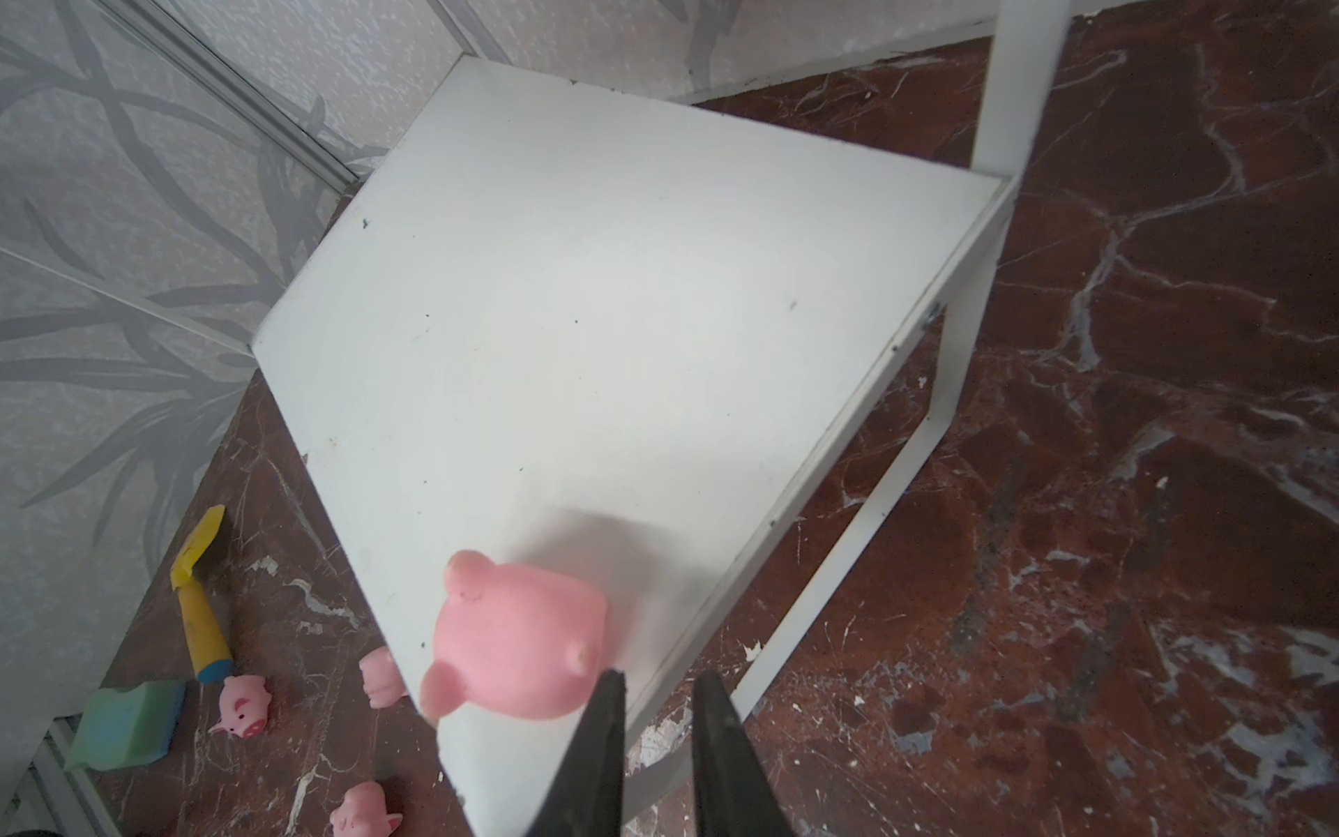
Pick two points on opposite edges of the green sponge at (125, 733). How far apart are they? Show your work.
Physical size ~ 6.9 cm
Edge pixels: (119, 690), (131, 766)
Size in pixels = sqrt((131 - 119)**2 + (766 - 690)**2) = 77 px
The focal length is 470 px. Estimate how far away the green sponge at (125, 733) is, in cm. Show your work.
Depth = focal length * physical size / size in pixels = 470 * 6.9 / 77 = 42.1 cm
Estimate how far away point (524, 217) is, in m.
0.193
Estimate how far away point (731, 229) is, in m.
0.144
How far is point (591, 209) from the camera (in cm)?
17.6
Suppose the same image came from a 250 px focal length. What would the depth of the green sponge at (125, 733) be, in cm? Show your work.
Depth = focal length * physical size / size in pixels = 250 * 6.9 / 77 = 22.4 cm
